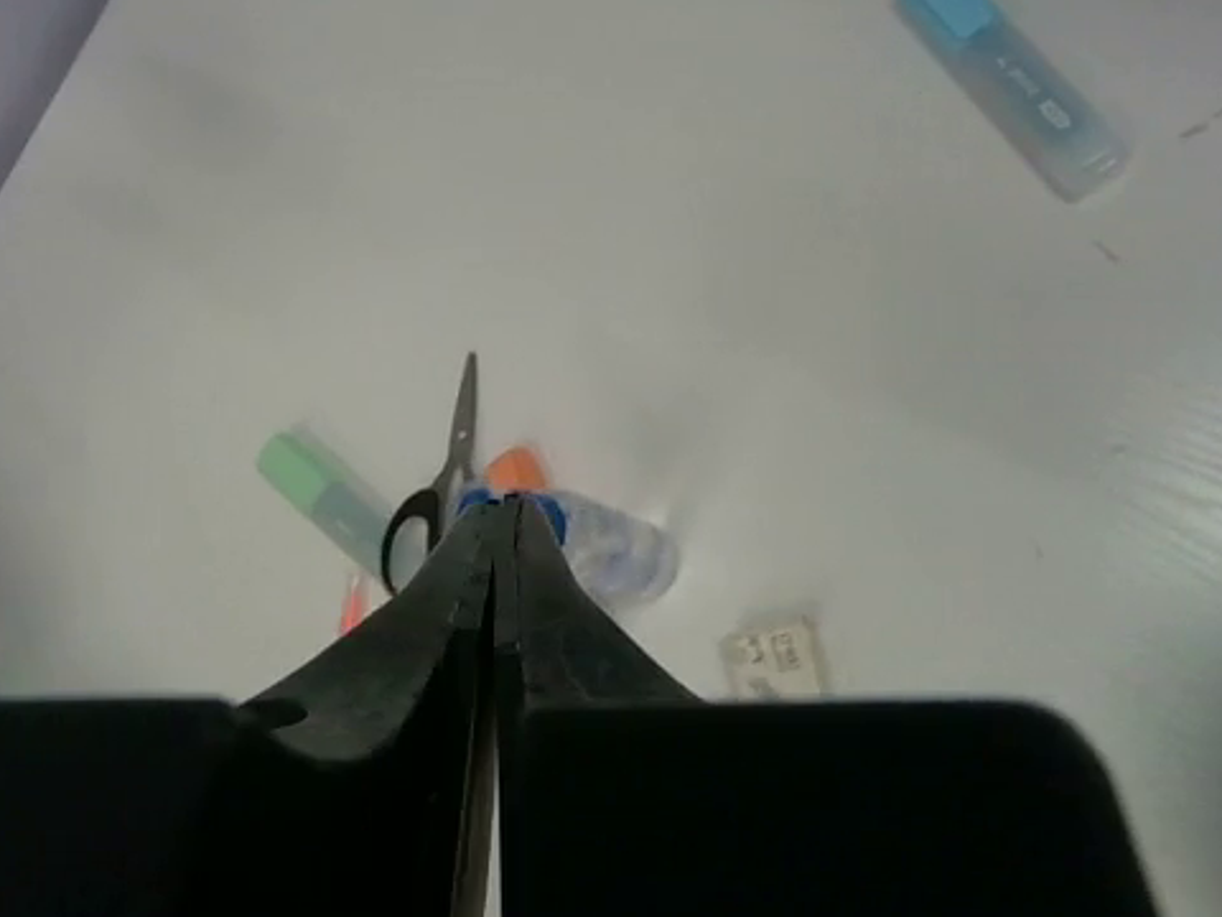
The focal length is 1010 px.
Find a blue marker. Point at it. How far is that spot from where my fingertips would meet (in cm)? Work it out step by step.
Where the fingertips would meet: at (504, 519), depth ≈ 14.9 cm
Blue marker: at (989, 57), depth ≈ 38.2 cm
Forward = object depth - fingertip depth = 38.2 - 14.9 = 23.3 cm
Right of the fingertips ≈ 17.7 cm
Down from the fingertips ≈ -14.6 cm
Total distance = √(forward² + right² + down²) = √(23.3² + 17.7² + (-14.6)²) = 32.7 cm
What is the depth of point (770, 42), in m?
0.431
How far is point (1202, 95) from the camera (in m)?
0.342
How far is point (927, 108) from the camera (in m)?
0.389
